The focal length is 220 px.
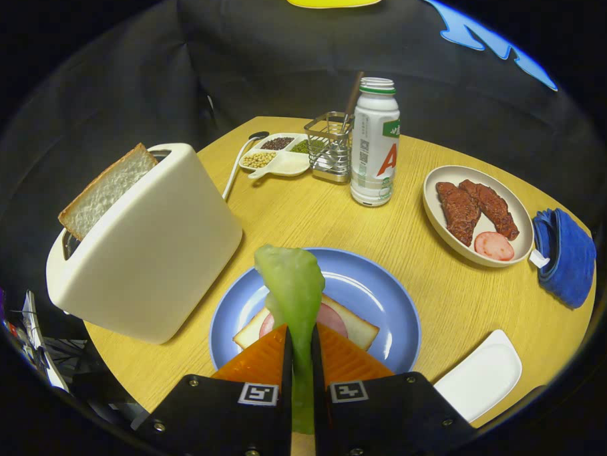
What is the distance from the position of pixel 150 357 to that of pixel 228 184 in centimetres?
36.1

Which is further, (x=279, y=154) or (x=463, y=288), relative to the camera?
(x=279, y=154)

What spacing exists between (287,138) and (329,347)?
1.587 ft

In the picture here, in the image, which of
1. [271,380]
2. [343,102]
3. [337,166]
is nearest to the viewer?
[271,380]

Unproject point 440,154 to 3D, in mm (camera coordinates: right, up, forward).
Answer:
(313, 195, 391)

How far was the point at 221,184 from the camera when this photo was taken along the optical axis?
1.322 feet

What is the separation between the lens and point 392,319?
7.33 inches

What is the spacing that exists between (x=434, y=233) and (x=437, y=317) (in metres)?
0.134

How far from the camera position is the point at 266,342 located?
0.110 meters

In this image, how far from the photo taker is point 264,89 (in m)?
0.547

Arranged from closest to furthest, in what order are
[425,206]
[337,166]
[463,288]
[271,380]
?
1. [271,380]
2. [463,288]
3. [425,206]
4. [337,166]

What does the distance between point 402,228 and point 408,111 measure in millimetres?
404

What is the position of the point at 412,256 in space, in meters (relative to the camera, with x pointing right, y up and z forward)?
(0.137, -0.040, 0.245)

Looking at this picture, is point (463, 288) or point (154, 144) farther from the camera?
point (154, 144)

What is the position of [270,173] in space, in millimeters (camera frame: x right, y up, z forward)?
(-65, 122, 406)

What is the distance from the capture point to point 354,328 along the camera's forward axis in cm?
18.1

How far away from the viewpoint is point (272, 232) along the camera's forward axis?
0.306 metres

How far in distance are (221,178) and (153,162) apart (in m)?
0.263

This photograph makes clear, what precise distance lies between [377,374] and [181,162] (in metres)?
0.222

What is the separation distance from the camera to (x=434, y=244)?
9.81 inches

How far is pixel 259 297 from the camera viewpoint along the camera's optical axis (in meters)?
0.226

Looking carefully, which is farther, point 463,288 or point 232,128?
point 232,128

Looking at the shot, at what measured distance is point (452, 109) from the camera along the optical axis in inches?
13.79
